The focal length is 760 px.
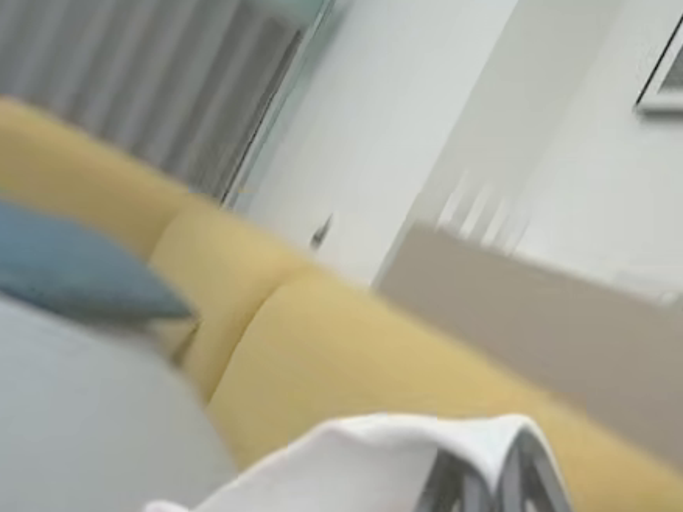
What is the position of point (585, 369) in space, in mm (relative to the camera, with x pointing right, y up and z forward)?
(396, -181, 1193)

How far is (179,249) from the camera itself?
8.222 feet

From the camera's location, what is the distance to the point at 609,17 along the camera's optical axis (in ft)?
6.958

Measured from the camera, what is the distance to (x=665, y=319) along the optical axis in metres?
1.098

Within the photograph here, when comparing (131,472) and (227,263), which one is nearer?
(131,472)

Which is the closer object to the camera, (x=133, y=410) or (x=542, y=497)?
(x=542, y=497)

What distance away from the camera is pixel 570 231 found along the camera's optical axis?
1849mm

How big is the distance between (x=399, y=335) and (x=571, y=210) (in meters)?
0.862

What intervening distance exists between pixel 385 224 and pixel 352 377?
38.65 inches

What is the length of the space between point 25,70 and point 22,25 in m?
0.174

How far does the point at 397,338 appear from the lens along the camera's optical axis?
119.5 cm

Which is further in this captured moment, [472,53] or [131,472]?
[472,53]

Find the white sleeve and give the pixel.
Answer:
(330, 478)

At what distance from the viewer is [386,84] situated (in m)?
2.609

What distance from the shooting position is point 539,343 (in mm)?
1334

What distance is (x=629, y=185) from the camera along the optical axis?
68.30 inches

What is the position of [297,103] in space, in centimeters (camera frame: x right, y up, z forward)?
(-16.3, 62.4, 342.2)

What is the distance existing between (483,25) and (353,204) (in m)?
0.627
